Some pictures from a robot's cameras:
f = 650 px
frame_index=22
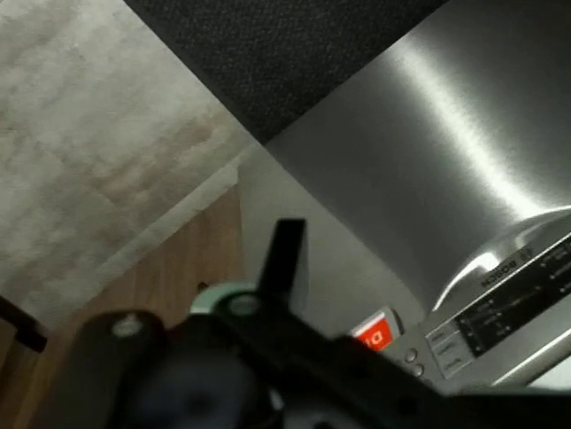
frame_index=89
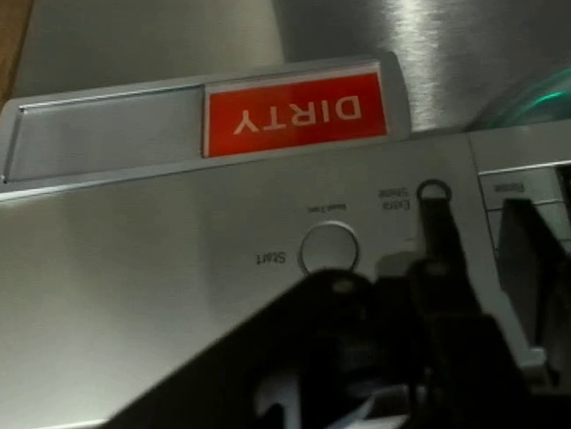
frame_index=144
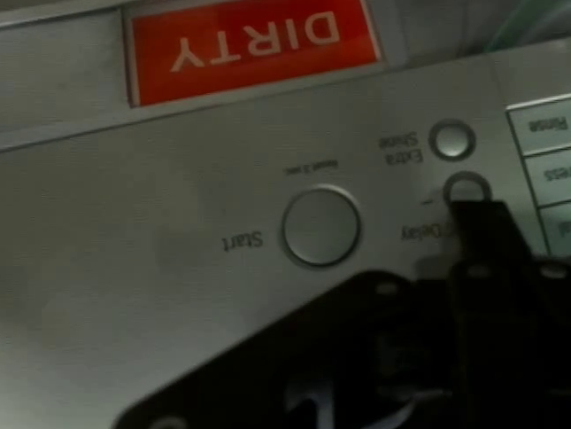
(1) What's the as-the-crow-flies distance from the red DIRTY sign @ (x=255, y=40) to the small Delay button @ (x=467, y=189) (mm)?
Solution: Roughly 83 mm.
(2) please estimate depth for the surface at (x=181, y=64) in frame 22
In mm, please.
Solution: Roughly 1151 mm.
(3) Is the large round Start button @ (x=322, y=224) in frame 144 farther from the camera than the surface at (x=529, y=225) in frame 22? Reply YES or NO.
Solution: NO.
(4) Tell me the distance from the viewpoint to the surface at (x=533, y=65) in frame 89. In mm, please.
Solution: Roughly 275 mm.
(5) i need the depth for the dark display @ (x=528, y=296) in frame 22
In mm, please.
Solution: Roughly 503 mm.
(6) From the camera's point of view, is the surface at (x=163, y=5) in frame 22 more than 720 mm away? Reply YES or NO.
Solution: YES.
